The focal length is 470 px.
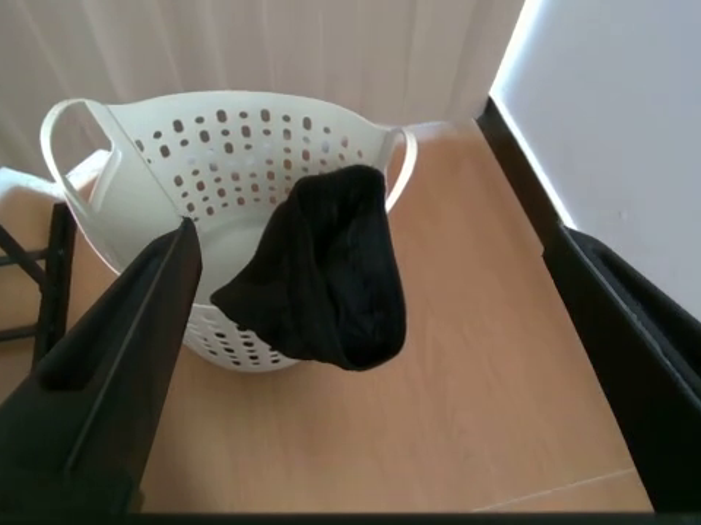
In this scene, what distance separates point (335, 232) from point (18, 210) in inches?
32.14

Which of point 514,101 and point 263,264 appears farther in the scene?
point 514,101

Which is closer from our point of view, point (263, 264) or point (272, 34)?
point (263, 264)

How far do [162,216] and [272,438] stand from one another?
0.415m

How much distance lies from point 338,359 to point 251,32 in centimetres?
65.1

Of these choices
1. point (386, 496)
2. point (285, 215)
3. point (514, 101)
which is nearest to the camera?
point (285, 215)

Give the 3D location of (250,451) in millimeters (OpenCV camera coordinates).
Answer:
(-157, 300, 738)

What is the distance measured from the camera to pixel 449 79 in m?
1.055

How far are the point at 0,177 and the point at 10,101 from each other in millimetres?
249

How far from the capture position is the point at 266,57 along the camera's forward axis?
0.893 meters

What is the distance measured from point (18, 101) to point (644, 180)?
1.073m

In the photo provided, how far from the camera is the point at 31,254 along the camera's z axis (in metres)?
0.896

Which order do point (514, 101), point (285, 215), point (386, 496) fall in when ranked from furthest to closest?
point (514, 101) > point (386, 496) > point (285, 215)

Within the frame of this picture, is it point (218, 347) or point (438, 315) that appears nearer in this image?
point (218, 347)

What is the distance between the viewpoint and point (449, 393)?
0.811 metres

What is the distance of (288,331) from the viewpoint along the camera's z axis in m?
0.485

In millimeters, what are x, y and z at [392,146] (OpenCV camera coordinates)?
(56, -154, 630)

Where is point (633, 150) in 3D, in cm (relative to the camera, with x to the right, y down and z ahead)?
(44.6, -17.6, 74.5)

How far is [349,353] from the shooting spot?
485 mm

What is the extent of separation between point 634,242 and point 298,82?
68.8 centimetres

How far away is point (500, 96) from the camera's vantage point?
1093mm

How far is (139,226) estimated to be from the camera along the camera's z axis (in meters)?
0.736

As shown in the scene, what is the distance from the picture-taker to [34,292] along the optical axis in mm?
862
